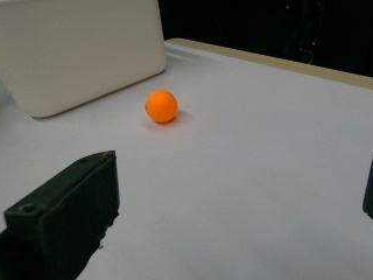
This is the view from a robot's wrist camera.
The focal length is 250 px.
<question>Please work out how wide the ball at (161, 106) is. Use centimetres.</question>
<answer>About 3.8 cm.</answer>
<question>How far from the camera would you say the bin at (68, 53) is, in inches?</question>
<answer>About 13.4 in from the camera.</answer>
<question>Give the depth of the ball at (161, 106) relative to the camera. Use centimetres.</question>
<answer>It's roughly 30.6 cm from the lens.</answer>
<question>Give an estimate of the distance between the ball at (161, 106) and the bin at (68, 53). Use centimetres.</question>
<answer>I get 15.8 cm.</answer>
